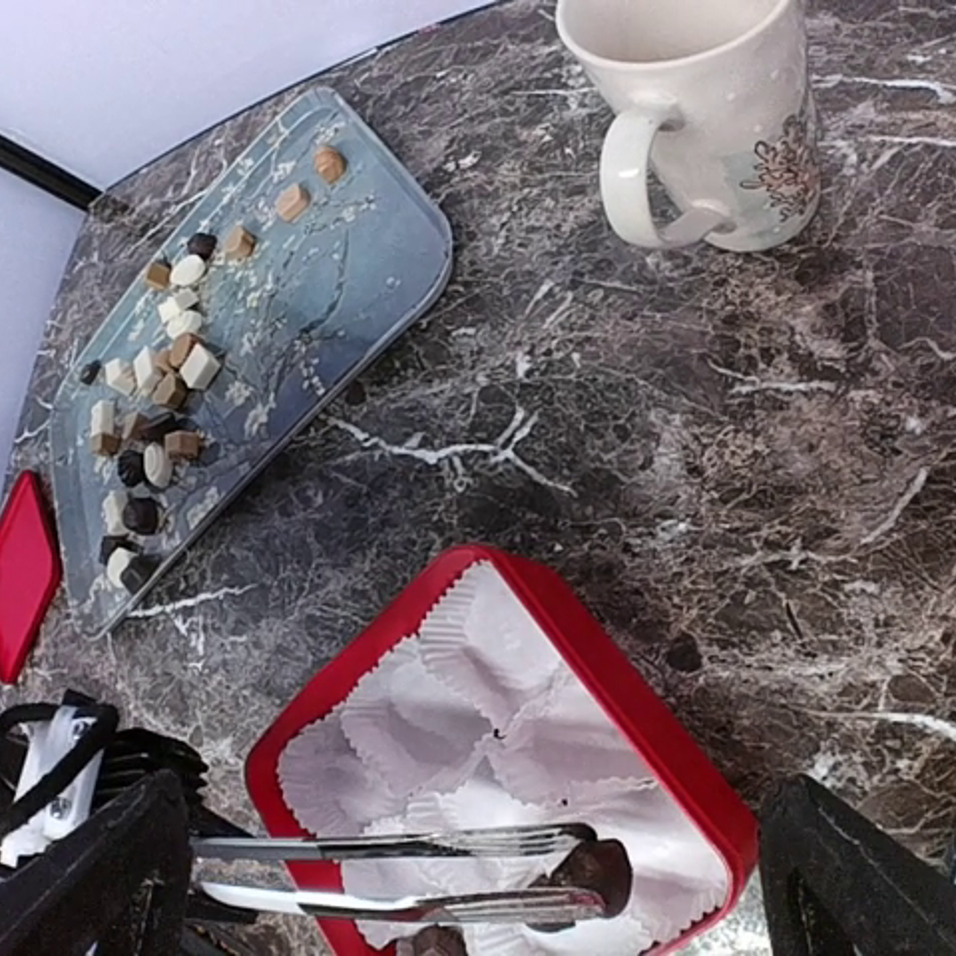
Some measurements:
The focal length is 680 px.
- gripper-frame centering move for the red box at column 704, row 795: Right by 8.4cm and down by 11.1cm.
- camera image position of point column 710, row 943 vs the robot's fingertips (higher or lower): Lower.
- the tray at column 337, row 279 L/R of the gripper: Left.
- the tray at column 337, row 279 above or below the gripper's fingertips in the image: Above.
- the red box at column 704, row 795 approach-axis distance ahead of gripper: 8.7cm.
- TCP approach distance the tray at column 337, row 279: 39.6cm.
